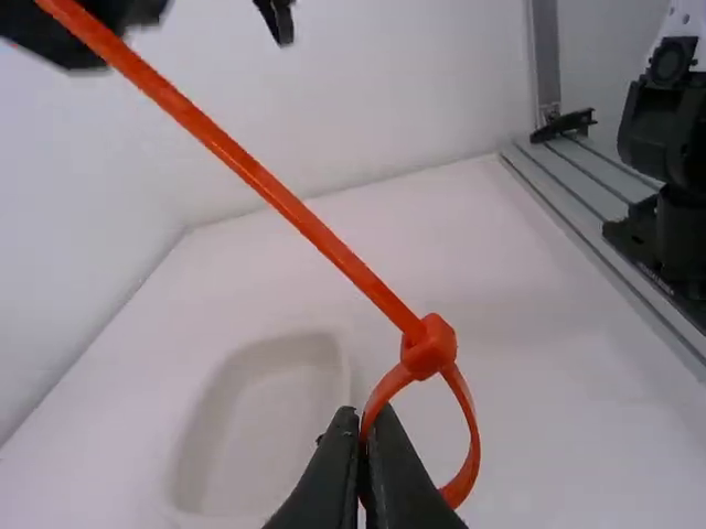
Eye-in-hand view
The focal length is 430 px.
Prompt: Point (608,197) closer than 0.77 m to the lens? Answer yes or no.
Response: Yes

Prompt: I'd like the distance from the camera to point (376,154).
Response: Roughly 0.872 m.

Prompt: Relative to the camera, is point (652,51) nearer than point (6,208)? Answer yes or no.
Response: Yes

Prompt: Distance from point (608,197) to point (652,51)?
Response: Roughly 0.259 m in a straight line.

